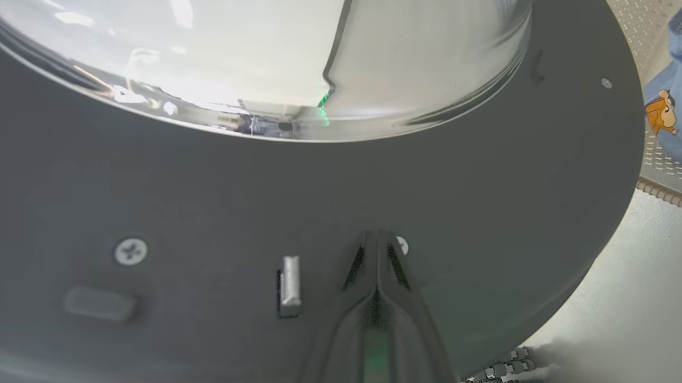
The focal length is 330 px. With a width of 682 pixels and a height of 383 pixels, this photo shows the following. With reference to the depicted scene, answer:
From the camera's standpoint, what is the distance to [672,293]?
1.221 feet

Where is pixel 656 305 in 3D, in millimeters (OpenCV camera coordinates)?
(410, 150, 393)

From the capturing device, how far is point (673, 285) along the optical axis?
0.37 meters

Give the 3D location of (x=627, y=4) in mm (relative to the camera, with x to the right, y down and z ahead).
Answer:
(323, -212, 337)

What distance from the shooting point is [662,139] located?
28.5cm

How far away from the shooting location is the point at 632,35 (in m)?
0.35

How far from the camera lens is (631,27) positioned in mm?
349

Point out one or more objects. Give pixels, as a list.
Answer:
- metal latch (290, 277)
- glass bowl (239, 34)

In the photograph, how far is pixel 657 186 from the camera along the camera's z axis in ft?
0.87

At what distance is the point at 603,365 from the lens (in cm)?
42.3

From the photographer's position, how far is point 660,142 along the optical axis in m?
0.29
